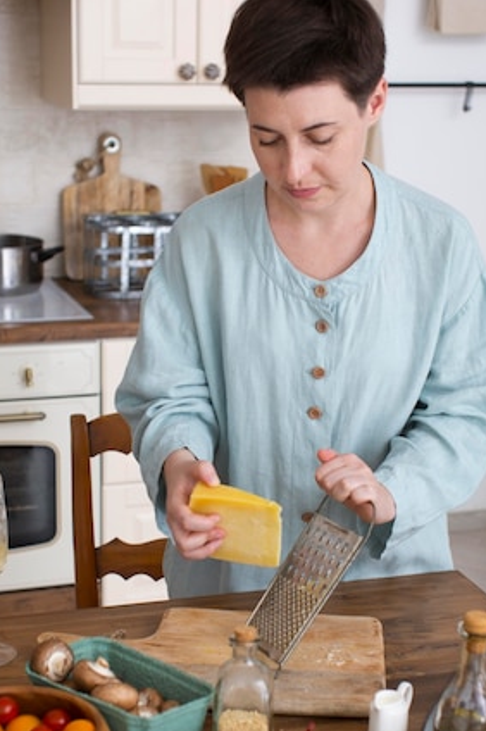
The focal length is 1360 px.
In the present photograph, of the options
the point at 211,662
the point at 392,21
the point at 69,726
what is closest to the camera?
the point at 69,726

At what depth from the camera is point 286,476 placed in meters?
2.12

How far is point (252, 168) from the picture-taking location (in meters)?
4.33

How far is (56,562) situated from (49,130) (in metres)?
1.29

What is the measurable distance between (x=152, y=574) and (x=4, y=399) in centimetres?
128

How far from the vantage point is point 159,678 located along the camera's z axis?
1604 millimetres

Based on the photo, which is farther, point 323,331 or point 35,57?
point 35,57

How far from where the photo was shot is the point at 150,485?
1.99 meters

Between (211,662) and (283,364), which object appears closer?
(211,662)

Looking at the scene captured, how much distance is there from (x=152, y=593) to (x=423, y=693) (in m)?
2.28

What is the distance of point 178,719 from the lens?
59.4 inches

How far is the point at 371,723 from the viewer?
61.5 inches

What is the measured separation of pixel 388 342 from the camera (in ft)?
6.76

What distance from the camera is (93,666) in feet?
5.25

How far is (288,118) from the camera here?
184 cm

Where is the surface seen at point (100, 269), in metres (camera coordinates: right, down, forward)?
(-0.41, -0.27, 3.93)

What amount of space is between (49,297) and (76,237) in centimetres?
32

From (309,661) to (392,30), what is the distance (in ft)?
10.2

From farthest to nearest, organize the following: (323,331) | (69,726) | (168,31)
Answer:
(168,31), (323,331), (69,726)

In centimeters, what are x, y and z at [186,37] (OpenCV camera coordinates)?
(-15, -88, 372)

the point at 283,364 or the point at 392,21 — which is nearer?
the point at 283,364

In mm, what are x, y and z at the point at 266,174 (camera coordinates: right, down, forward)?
(33, -272, 1965)

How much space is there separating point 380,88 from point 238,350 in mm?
443
